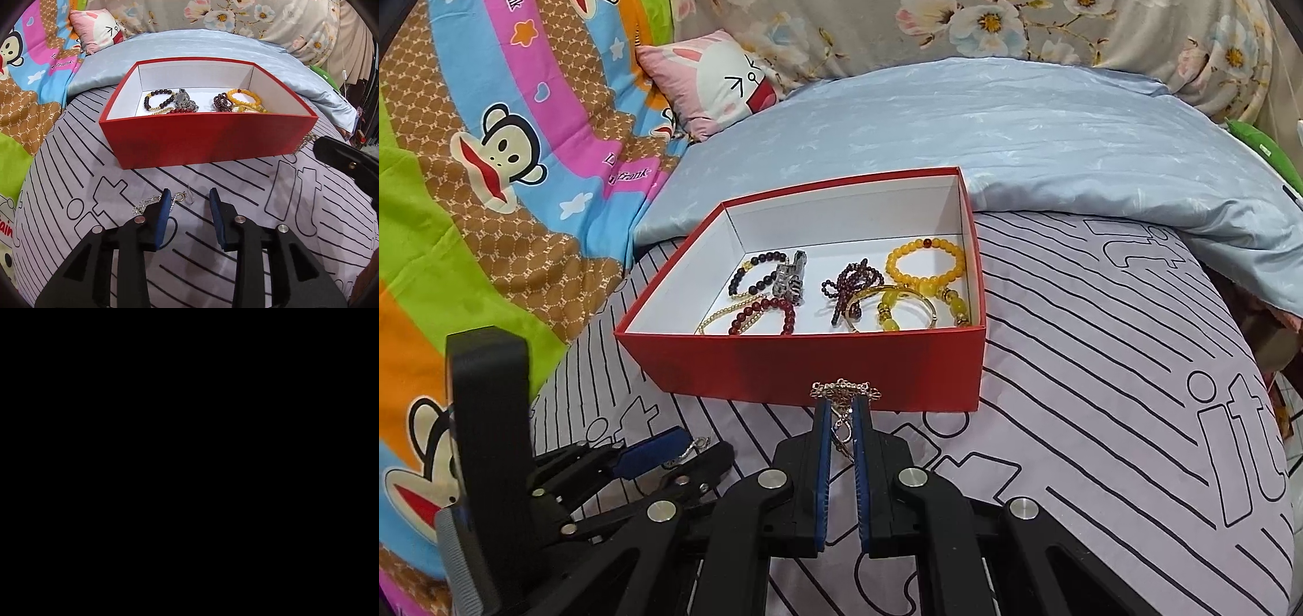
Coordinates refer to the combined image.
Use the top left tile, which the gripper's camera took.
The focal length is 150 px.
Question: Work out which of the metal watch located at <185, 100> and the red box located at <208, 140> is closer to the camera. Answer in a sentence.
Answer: Of the metal watch located at <185, 100> and the red box located at <208, 140>, the camera is closer to the red box.

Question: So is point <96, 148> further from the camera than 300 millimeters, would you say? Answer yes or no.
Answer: No

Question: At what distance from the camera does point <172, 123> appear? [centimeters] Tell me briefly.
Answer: In camera coordinates, point <172, 123> has a depth of 10.7 centimeters.

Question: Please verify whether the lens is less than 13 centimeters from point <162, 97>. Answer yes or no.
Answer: No

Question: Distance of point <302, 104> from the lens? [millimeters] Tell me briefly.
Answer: The camera is separated from point <302, 104> by 141 millimeters.

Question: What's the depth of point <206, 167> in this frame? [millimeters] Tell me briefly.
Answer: The distance between the lens and point <206, 167> is 151 millimeters.

